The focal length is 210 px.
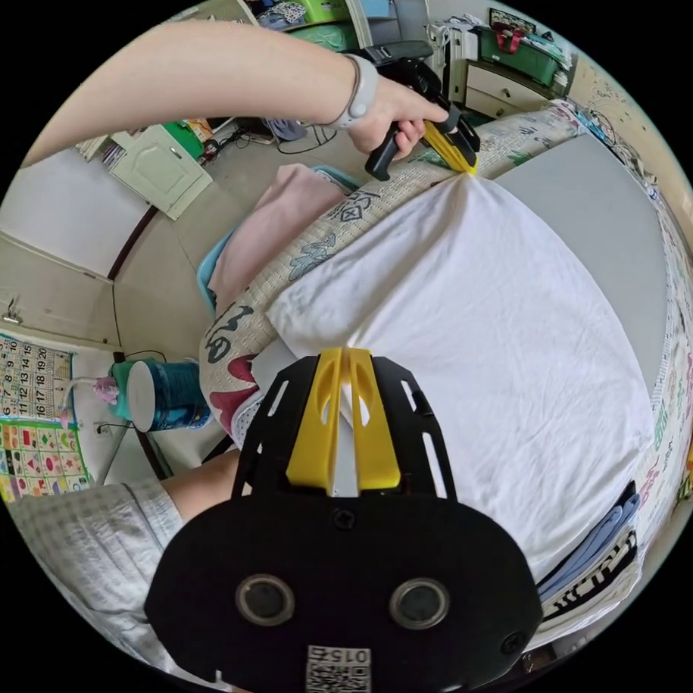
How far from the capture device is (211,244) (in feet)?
3.057

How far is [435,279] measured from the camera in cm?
16.3

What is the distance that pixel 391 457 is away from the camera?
63mm

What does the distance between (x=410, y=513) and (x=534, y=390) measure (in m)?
0.173

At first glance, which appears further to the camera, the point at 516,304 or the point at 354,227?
the point at 354,227

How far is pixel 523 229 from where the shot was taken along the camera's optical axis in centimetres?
15.7

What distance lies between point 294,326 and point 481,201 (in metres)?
0.225

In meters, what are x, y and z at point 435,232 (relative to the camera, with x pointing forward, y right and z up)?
(0.174, 0.082, 0.106)

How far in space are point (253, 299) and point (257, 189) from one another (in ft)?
3.794

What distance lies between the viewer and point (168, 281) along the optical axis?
3.237 feet

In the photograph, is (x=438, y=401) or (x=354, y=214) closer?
(x=438, y=401)

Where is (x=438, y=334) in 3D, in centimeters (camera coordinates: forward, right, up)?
(16.0, 7.3, 1.0)

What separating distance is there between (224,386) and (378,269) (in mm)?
183

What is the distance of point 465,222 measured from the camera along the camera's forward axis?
170 millimetres

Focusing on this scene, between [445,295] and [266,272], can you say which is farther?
[266,272]

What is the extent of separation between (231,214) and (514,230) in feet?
4.138

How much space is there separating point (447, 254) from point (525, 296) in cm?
8.2

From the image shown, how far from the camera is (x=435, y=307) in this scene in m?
0.163

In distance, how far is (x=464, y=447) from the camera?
0.142 metres

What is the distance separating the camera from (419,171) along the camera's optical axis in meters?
0.209

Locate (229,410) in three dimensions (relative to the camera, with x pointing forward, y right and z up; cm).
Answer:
(18.6, -11.4, -6.1)
